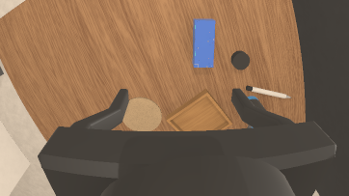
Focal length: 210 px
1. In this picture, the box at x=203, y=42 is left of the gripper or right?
right
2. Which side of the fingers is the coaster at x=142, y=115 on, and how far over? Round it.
3 inches to the left
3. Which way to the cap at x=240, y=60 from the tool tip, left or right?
right
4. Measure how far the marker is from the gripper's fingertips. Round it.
15 inches
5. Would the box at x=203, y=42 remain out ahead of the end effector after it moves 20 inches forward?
nope
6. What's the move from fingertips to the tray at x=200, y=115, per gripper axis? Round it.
3 inches to the right, 8 inches down, 11 inches forward
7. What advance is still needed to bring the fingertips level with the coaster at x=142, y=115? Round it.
11 inches
